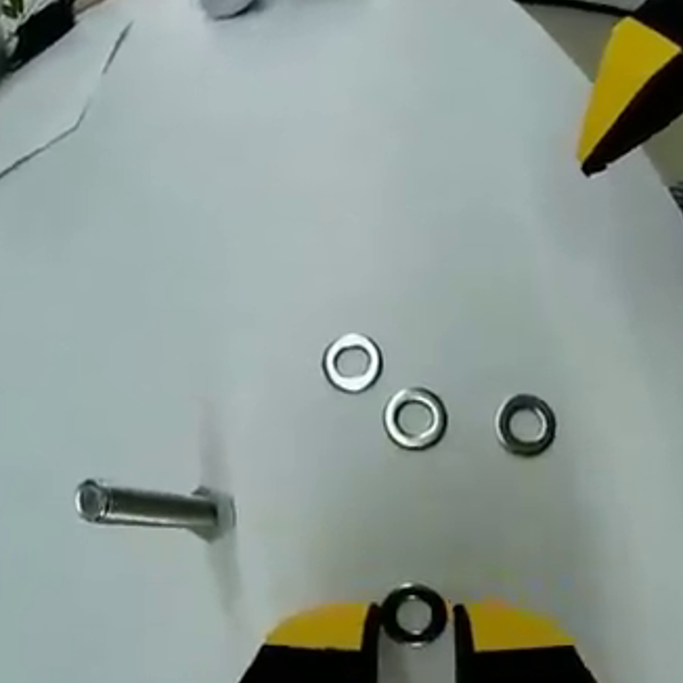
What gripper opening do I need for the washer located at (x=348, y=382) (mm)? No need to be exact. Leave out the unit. 19
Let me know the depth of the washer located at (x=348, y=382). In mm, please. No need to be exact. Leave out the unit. 142
